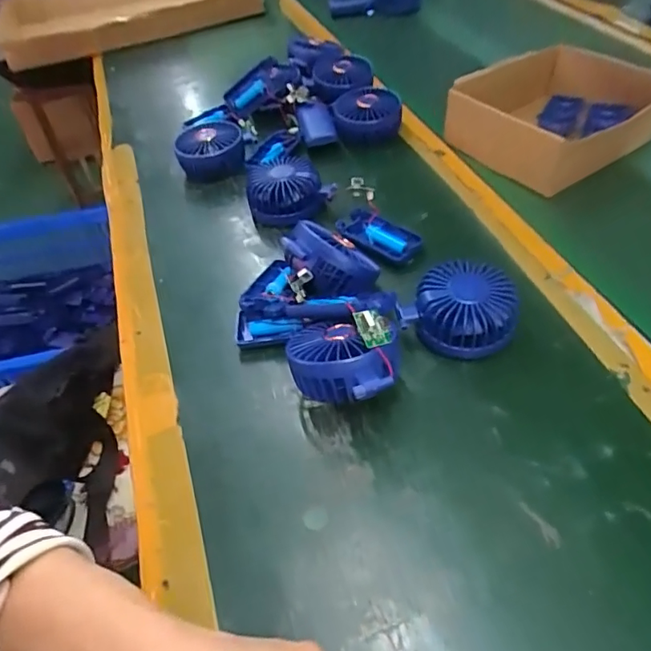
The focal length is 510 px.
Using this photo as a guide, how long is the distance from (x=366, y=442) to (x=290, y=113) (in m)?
0.51

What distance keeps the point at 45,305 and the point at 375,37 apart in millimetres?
1005

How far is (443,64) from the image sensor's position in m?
1.13

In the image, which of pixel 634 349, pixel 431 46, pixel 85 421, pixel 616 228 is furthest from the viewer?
pixel 431 46

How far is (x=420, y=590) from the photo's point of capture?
0.32 meters

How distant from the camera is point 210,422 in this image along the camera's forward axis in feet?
1.39

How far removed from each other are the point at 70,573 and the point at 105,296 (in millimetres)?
1080

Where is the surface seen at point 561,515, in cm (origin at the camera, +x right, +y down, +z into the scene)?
(16.0, 12.9, 34.3)

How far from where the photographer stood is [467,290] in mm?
434

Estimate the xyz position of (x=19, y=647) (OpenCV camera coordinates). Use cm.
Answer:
(-15.9, 16.7, 26.3)

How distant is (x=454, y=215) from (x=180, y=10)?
0.75 metres

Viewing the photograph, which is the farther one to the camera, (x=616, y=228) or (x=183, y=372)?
(x=616, y=228)

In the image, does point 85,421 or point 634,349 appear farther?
point 85,421

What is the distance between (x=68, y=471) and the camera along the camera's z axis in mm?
612

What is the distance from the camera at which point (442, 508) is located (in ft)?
1.16

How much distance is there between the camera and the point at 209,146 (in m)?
0.65

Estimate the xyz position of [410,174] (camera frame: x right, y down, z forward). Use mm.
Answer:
(104, -185, 620)

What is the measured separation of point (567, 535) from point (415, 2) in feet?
3.46

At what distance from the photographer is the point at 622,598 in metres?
0.31

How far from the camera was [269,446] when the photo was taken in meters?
0.40

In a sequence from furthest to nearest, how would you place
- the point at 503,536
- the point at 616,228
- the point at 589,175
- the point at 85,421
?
the point at 85,421, the point at 589,175, the point at 616,228, the point at 503,536

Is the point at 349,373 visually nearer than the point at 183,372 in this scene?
Yes

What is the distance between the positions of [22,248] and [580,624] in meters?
1.40
